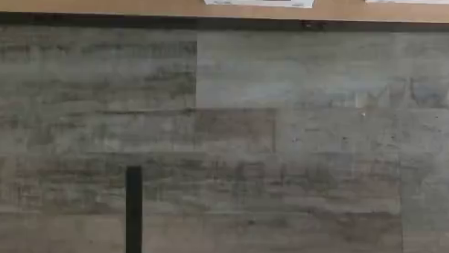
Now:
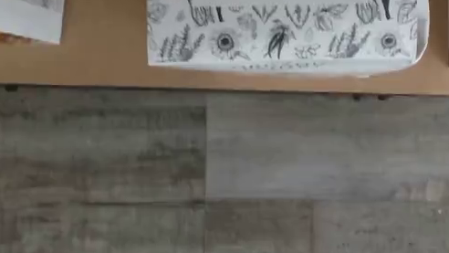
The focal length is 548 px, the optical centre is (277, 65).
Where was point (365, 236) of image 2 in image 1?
[312, 132]
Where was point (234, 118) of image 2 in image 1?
[216, 50]
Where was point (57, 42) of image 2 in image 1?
out of view
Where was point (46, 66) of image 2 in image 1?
[85, 0]
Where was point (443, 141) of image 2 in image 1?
[367, 65]
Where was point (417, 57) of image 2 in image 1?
out of view
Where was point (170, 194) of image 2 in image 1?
[169, 105]
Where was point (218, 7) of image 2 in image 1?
out of view
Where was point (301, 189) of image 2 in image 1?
[266, 100]
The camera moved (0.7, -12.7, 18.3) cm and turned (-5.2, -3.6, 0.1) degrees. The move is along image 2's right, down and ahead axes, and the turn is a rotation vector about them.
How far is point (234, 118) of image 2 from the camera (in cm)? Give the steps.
Match in image 1: (216, 50)
Lens distortion: small
With the camera's turn undone = (216, 50) rotated by (5.2, 3.6, -0.1) degrees = (250, 0)
Shift in y = 0 - 118 = -118 px
Pixels from centre = 0 - 65 = -65 px
Depth = (focal length × move down - pixels from centre × move ahead) / shift = (548 × (-12.7) - (-65) × 18.3) / (-118) = (-6959.6 - (-1189.5)) / (-118) = -5770.1 / (-118) = 48.9 cm
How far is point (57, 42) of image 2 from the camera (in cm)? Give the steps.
Match in image 1: out of view, so can't triangulate
Estimated depth ≈ 42.6 cm
